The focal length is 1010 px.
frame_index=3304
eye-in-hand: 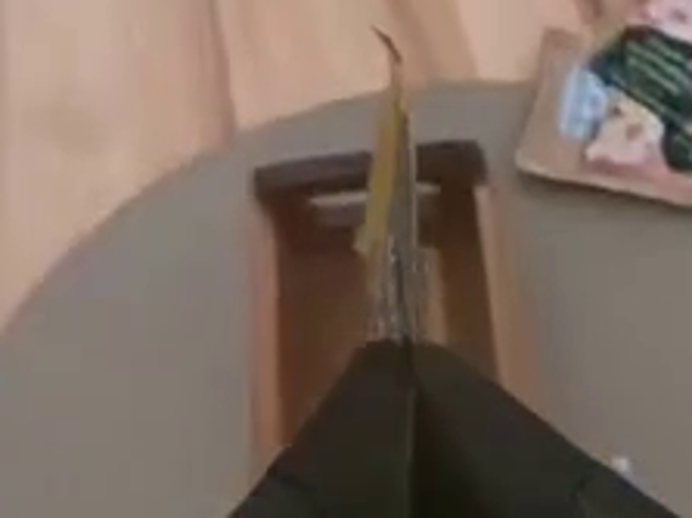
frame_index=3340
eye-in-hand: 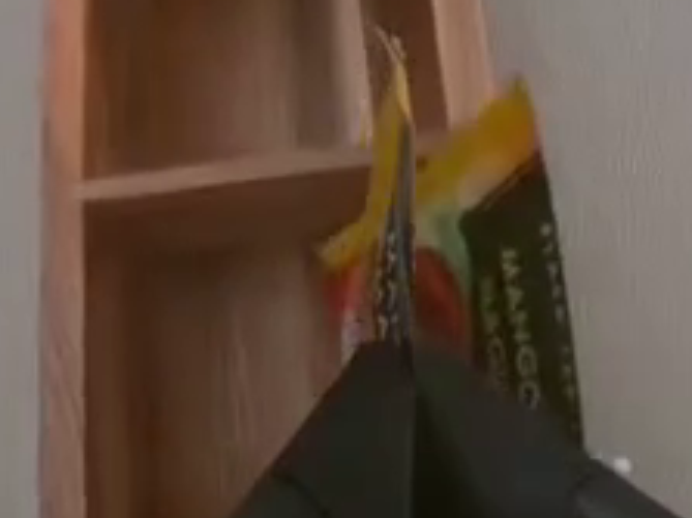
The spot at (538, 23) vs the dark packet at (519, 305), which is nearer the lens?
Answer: the dark packet at (519, 305)
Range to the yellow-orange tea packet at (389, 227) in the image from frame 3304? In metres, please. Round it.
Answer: 0.13 metres
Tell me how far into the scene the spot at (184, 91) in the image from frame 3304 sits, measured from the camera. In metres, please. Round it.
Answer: 0.39 metres
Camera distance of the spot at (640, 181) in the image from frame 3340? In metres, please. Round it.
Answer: 0.21 metres
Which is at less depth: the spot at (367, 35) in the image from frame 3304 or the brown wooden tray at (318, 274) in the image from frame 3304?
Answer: the brown wooden tray at (318, 274) in the image from frame 3304
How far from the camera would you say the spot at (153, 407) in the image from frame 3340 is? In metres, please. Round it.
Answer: 0.19 metres
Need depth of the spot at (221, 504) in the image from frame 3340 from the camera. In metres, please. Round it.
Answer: 0.19 metres
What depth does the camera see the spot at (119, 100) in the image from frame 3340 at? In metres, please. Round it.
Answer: 0.20 metres
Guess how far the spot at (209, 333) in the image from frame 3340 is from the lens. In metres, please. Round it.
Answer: 0.20 metres
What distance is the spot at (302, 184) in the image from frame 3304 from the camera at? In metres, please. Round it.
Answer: 0.30 metres
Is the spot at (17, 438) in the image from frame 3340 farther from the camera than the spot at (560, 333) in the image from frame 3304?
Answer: no
